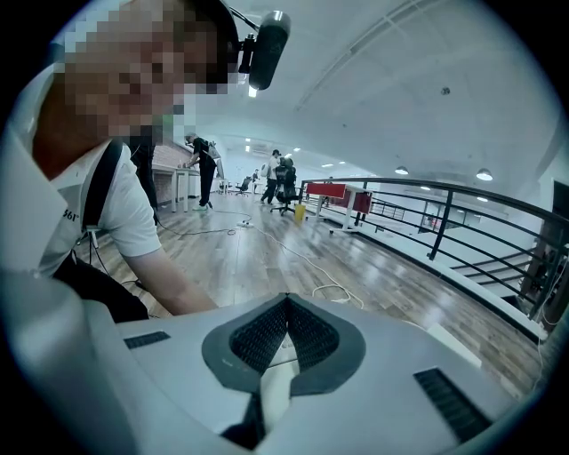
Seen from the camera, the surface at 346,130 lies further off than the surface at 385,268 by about 249cm.
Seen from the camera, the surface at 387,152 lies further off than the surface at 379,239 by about 210cm.
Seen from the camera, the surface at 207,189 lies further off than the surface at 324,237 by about 49cm.
